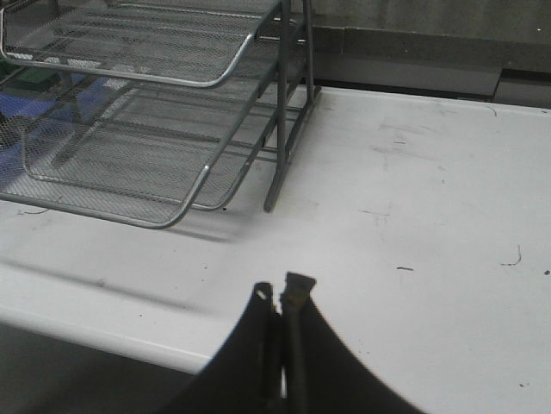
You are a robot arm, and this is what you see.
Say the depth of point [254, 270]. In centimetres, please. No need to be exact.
Approximately 41 centimetres.
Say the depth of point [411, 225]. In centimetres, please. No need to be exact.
Approximately 45 centimetres.
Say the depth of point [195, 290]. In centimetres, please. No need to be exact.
Approximately 39 centimetres.
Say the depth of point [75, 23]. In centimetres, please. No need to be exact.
Approximately 47 centimetres.
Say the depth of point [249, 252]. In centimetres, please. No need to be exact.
Approximately 43 centimetres.
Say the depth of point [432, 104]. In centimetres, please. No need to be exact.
Approximately 63 centimetres.
